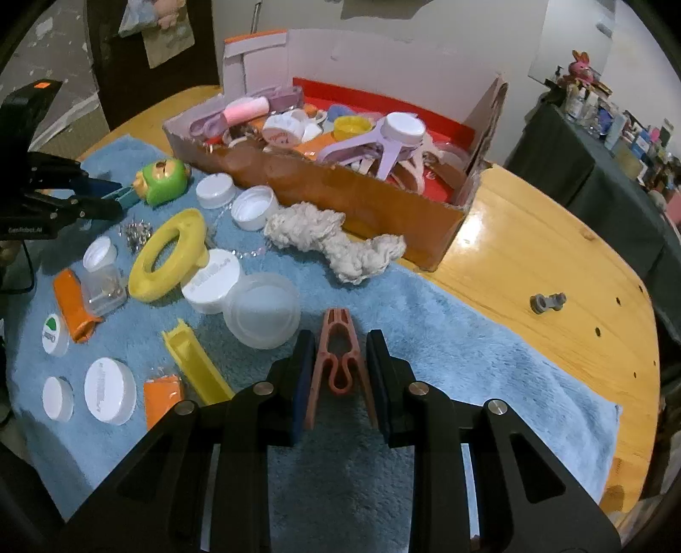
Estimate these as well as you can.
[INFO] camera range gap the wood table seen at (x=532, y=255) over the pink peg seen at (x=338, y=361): 0.07 m
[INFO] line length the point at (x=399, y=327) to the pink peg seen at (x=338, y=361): 0.04 m
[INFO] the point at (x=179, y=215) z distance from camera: 0.15 m
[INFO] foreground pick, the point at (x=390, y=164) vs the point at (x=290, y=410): The point at (x=290, y=410)
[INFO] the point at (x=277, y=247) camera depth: 0.16 m
